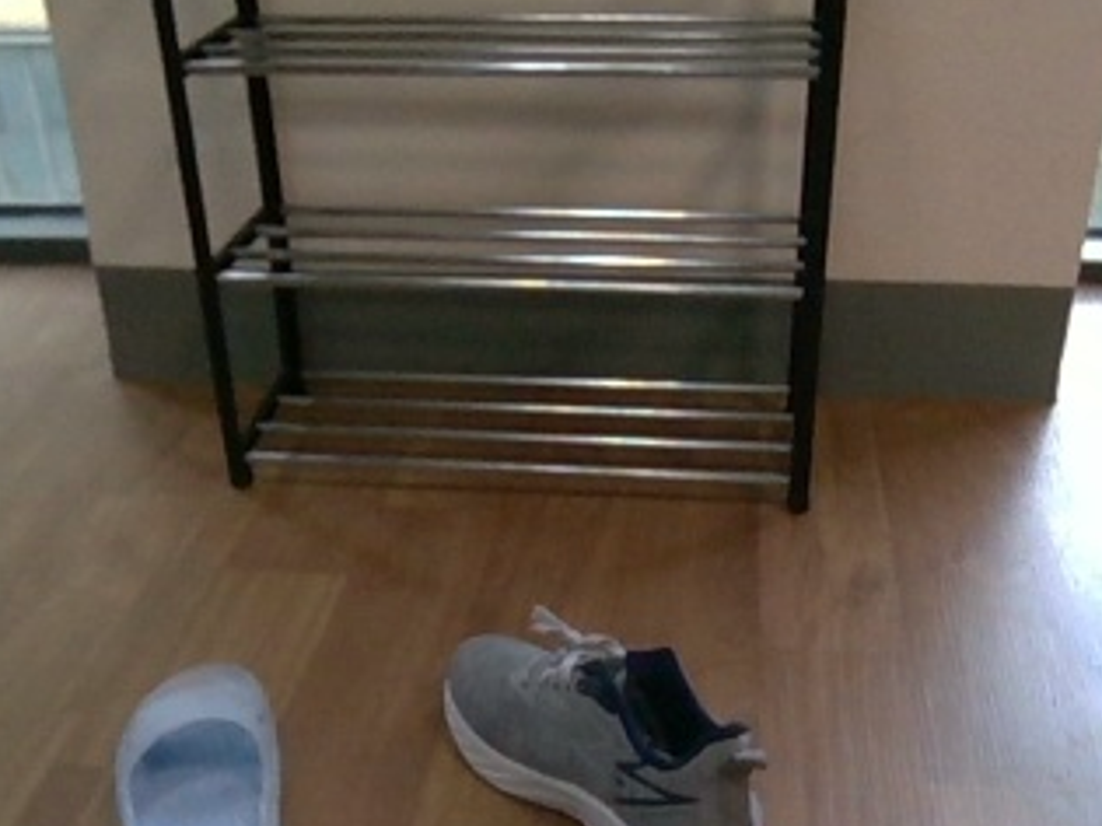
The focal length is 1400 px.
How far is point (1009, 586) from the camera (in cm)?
110.8
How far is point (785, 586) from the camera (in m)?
1.11
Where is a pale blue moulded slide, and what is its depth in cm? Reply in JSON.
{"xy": [201, 768], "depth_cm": 86.5}
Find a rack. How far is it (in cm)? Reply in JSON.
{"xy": [676, 435], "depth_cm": 130.2}
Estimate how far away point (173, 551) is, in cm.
114.5
